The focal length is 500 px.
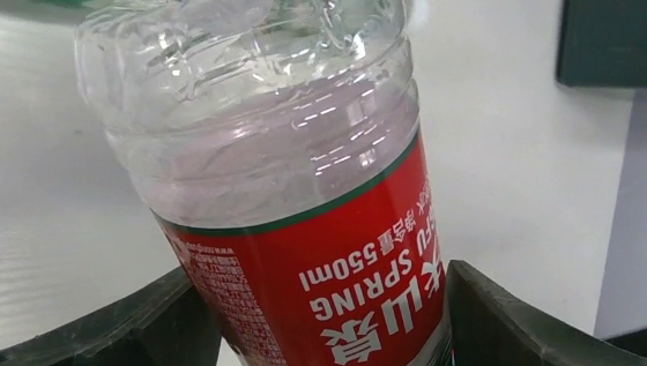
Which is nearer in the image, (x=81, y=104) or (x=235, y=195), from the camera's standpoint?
(x=235, y=195)

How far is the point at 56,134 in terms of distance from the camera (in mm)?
222

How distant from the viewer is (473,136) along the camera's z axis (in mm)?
426

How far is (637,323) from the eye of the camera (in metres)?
0.688

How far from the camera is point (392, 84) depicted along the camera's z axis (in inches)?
3.57

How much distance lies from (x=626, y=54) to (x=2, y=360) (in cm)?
51.0

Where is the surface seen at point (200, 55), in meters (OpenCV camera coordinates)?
(-0.020, -0.021, 0.086)

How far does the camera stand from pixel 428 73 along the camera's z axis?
0.376m

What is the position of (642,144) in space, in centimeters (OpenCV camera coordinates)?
(44.5, -5.3, 67.3)

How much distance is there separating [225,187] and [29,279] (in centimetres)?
17.9

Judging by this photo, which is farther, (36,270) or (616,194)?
(616,194)

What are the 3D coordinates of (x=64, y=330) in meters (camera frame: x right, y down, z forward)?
(-0.046, 0.026, 0.090)

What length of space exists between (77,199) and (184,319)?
0.480 feet

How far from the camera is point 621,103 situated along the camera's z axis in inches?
25.03

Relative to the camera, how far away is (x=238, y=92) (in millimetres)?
85

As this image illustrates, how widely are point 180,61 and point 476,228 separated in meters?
0.404

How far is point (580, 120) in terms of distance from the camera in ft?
1.844

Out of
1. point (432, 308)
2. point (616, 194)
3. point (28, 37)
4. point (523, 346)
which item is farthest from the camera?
point (616, 194)

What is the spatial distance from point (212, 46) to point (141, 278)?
196 mm

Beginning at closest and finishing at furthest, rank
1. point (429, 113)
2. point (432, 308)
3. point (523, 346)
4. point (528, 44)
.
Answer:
point (523, 346) < point (432, 308) < point (429, 113) < point (528, 44)

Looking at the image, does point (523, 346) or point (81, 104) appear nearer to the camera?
point (523, 346)

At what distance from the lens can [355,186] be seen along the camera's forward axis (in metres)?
0.089

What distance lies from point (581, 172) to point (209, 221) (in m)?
0.597
